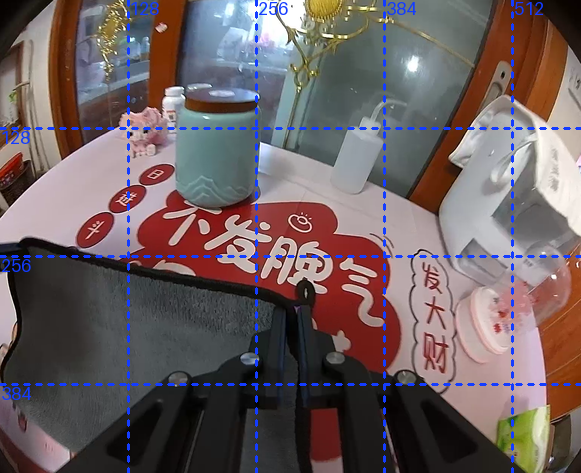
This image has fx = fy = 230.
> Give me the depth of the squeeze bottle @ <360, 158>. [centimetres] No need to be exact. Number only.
34
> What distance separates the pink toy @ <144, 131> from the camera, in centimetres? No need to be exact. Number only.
32
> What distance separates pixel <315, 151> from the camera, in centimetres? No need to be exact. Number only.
49
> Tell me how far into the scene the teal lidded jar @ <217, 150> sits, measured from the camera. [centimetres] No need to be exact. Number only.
23
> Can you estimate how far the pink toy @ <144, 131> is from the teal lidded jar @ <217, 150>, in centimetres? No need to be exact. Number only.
22
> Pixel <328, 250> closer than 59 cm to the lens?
yes
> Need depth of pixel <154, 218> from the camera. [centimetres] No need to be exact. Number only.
25
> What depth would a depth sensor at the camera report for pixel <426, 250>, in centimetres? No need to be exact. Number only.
33
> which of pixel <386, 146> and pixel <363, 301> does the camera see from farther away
pixel <386, 146>
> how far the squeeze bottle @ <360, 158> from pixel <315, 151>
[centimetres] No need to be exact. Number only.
17
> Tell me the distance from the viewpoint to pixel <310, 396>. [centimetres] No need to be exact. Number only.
6
